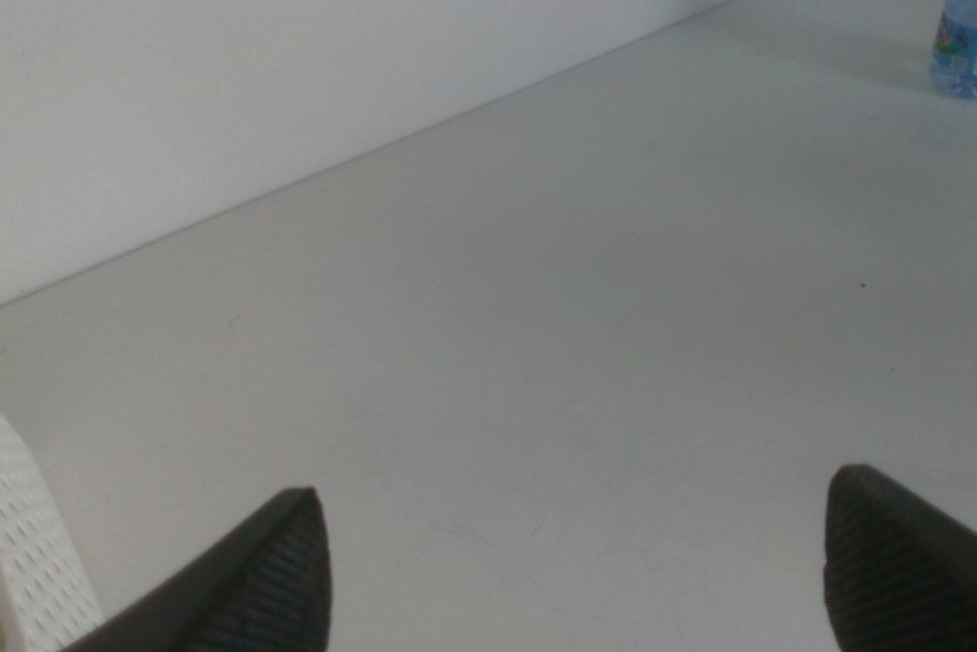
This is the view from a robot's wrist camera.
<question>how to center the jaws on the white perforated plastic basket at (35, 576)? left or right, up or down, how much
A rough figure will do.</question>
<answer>Left 234 mm / down 160 mm</answer>
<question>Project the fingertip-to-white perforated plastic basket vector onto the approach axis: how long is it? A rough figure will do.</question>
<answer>199 mm</answer>
